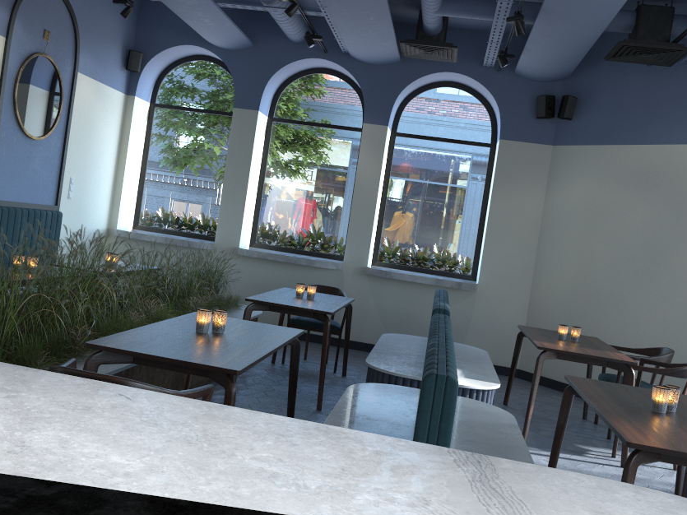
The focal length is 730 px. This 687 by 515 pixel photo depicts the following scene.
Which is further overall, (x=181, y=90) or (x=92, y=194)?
(x=181, y=90)

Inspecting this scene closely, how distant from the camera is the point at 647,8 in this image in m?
6.65

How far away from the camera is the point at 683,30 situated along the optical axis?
6693 millimetres

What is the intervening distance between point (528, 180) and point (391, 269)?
1900mm

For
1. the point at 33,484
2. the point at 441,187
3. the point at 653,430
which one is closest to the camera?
the point at 33,484

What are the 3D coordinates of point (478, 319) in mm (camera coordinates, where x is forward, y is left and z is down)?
(8524, -1557, 717)

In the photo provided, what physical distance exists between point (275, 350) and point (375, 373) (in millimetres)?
1787

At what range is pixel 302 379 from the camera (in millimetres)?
6601

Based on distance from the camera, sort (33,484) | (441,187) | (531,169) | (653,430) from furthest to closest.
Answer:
1. (441,187)
2. (531,169)
3. (653,430)
4. (33,484)

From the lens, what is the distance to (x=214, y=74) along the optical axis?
9.40 m

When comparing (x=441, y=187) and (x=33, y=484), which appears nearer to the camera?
(x=33, y=484)

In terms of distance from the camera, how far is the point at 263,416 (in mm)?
1094

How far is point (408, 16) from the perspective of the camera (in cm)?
830

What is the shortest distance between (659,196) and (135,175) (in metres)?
6.21

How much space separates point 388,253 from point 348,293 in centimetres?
82

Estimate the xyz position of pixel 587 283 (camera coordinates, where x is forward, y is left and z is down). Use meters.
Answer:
(7.87, -2.59, 0.27)

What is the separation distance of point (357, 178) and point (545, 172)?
2.16m

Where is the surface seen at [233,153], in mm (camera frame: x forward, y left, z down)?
(8877, 1352, -1276)

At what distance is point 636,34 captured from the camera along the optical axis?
6.67 m

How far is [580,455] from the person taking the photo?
5.47 meters

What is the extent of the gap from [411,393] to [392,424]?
0.84m

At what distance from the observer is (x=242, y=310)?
23.2 ft
